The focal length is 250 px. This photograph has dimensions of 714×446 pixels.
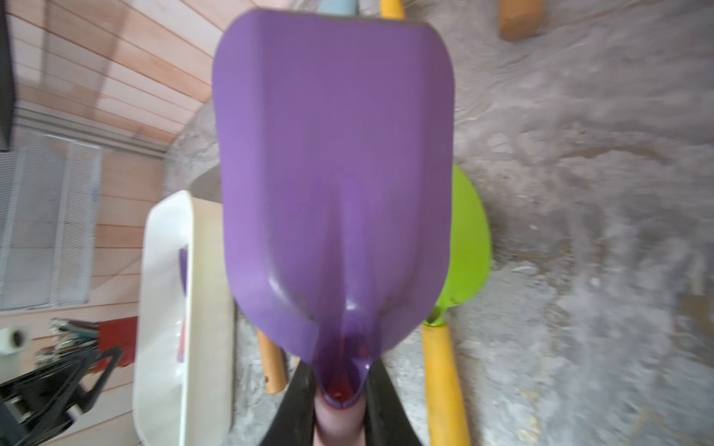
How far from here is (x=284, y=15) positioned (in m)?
0.063

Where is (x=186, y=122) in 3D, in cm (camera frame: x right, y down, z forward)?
(-40.3, -23.5, 64.6)

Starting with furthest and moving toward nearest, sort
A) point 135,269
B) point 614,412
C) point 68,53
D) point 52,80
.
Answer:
point 135,269 > point 52,80 > point 68,53 > point 614,412

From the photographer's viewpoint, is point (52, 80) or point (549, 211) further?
point (52, 80)

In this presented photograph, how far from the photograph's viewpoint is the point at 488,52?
0.173 metres

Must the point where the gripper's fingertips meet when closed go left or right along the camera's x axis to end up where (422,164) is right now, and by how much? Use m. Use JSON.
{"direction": "right", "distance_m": 0.021}

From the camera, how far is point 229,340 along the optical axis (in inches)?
13.54

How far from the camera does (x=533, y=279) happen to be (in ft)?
0.491

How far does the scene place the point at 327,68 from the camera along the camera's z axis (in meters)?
0.064

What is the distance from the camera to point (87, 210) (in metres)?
0.548

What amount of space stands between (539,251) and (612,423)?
0.273ft

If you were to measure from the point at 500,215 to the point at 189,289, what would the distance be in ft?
1.098

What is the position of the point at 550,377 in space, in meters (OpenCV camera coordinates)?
(0.118, 0.084, 0.142)

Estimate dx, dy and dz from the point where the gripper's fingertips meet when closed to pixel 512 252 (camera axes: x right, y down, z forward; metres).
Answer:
(0.107, -0.032, 0.062)

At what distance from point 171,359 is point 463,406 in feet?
1.691

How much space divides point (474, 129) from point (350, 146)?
5.92 inches

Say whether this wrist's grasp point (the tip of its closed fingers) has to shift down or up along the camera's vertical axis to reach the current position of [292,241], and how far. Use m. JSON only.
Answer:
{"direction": "up", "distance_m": 0.045}

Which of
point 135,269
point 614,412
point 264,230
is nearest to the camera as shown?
point 264,230

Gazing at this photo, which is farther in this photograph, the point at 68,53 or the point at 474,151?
the point at 68,53

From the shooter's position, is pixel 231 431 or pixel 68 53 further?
pixel 68 53

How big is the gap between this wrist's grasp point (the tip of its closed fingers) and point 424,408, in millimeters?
139

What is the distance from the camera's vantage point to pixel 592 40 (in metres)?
0.139

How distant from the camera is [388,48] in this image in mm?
65

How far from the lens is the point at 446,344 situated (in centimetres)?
15.6

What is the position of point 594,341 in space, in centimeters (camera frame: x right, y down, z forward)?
(13.3, 5.9, 13.1)
